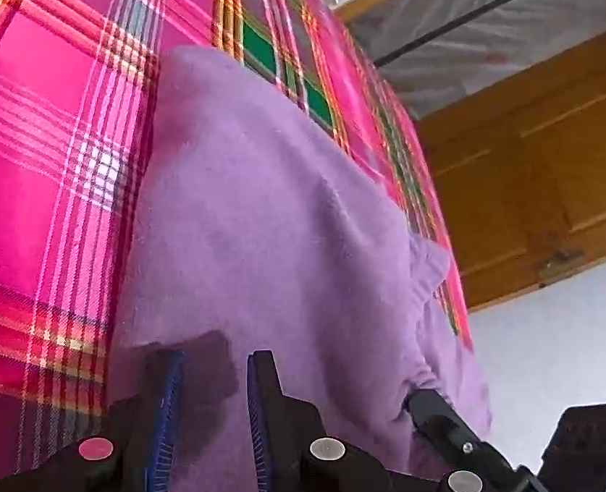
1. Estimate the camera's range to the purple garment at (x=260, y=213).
16.0cm
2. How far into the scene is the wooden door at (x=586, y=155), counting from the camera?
144.9cm
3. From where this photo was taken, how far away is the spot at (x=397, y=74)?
193.9cm
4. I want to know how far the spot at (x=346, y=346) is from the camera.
17.7cm
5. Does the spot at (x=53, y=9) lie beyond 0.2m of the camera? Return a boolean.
false
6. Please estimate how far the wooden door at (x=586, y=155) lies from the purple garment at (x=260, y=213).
174.6cm
